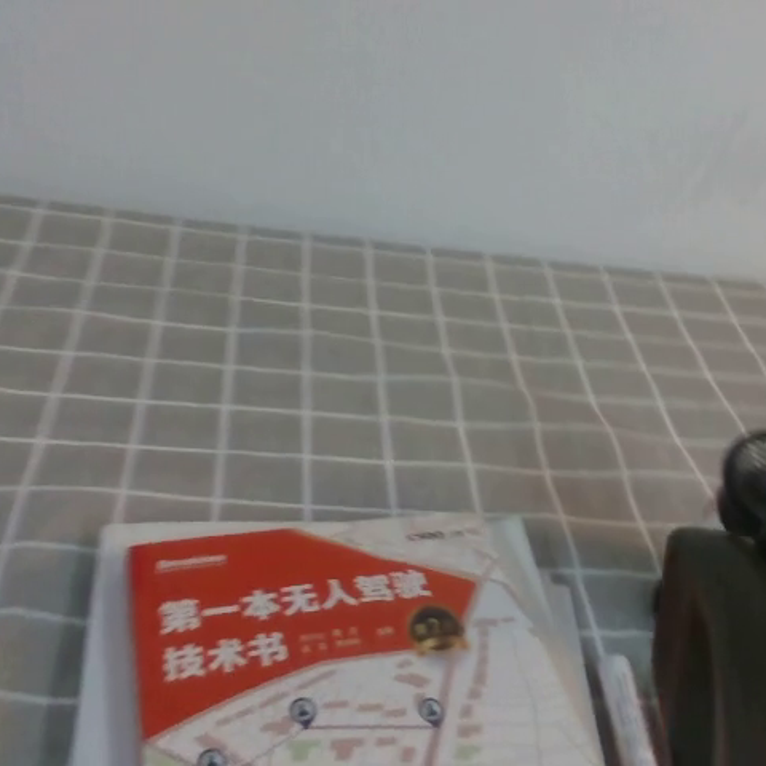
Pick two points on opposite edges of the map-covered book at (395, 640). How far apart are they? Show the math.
Physical size ≈ 17.8 cm
Opposite edges: (134, 640), (549, 640)
Apparent size = 549 − 134 = 415 px
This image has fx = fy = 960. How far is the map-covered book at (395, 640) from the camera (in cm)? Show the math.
Distance = focal length × physical size / apparent size = 960 × 17.8 / 415 = 41.2 cm
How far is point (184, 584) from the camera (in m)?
0.423
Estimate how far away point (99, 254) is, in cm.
67.0
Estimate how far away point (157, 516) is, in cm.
49.3
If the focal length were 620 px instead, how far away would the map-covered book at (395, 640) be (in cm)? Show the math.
Distance = focal length × physical size / apparent size = 620 × 17.8 / 415 = 26.6 cm
